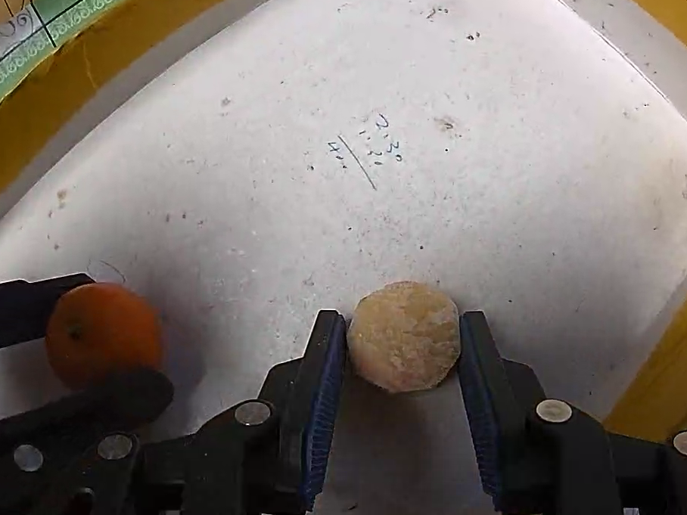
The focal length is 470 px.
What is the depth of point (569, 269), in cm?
13.4
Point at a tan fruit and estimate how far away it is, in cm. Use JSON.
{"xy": [403, 345], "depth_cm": 11.2}
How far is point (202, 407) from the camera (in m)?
0.118
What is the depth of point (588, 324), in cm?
12.8
